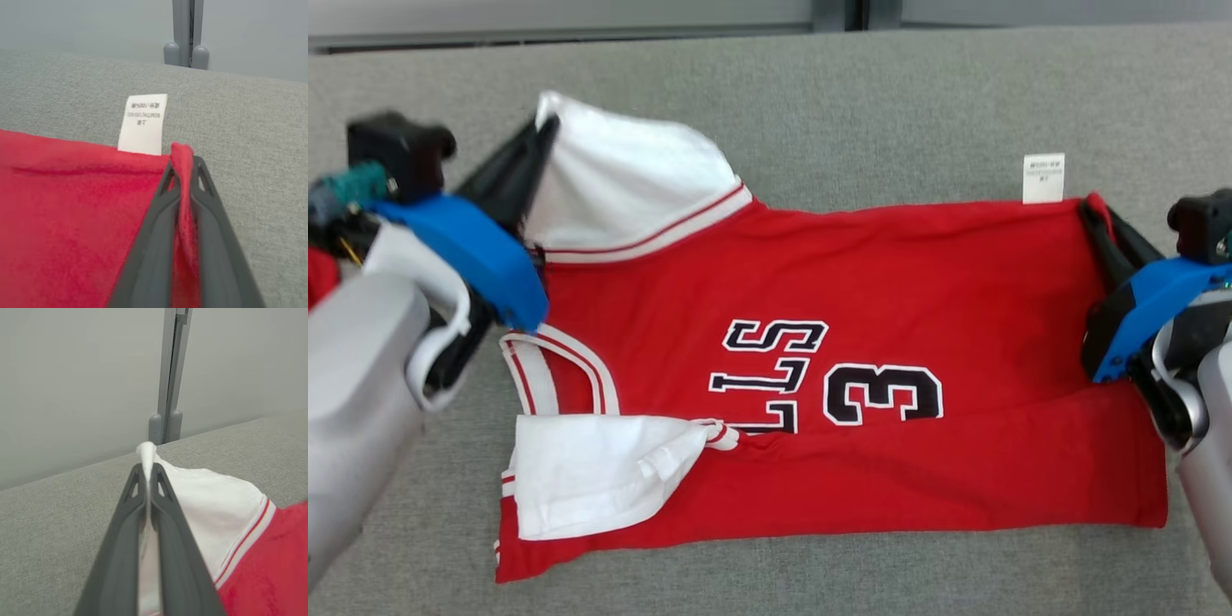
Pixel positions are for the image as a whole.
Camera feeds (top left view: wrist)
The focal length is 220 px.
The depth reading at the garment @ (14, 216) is 14.3cm.
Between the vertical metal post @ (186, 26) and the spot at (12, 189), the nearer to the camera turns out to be the spot at (12, 189).
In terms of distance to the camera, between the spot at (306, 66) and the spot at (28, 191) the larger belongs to the spot at (306, 66).
